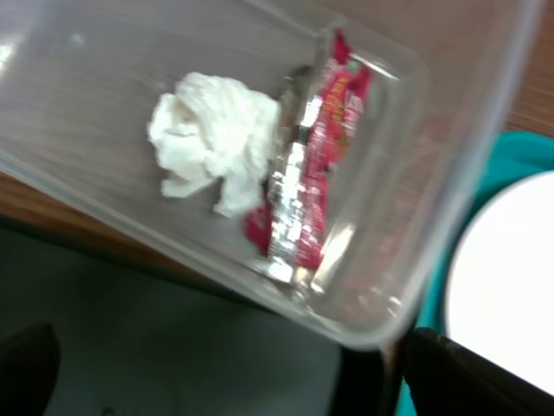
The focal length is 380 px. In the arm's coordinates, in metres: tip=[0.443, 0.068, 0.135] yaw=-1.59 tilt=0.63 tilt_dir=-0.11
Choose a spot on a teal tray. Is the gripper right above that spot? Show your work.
Teal tray: at (526, 155)
Where the gripper would land: (217, 301)
Offset right in the picture ≈ 0.204 m
Offset up in the picture ≈ 0.095 m
Picture right, in the arm's axes = (cos(yaw), sin(yaw)) = (cos(-1.59), sin(-1.59)) = (-0.019, -1.000)
Picture up, in the arm's axes = (-sin(yaw), cos(yaw)) = (1.000, -0.019)
Move = offset right × picture right + offset up × picture up = 0.204 × (-0.019, -1.000) + 0.095 × (1.000, -0.019) = (0.091, -0.206) m
New position = tip + move = (0.443, 0.068) + (0.091, -0.206) = (0.534, -0.138) m
Distance to move = √(0.091² + (-0.206)²) = 0.225 m
Lined up (within 0.02 m)? 0.225 ≥ 0.02, so no
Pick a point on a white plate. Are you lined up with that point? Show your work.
White plate: at (524, 290)
Where the gripper would land: (217, 301)
Offset right in the picture ≈ 0.197 m
Offset up in the picture ≈ 0.007 m
Picture right, in the arm's axes = (cos(yaw), sin(yaw)) = (cos(-1.59), sin(-1.59)) = (-0.019, -1.000)
Picture up, in the arm's axes = (-sin(yaw), cos(yaw)) = (1.000, -0.019)
Move = offset right × picture right + offset up × picture up = 0.197 × (-0.019, -1.000) + 0.007 × (1.000, -0.019) = (0.003, -0.197) m
New position = tip + move = (0.443, 0.068) + (0.003, -0.197) = (0.446, -0.129) m
Distance to move = √(0.003² + (-0.197)²) = 0.197 m
Lined up (within 0.02 m)? 0.197 ≥ 0.02, so no
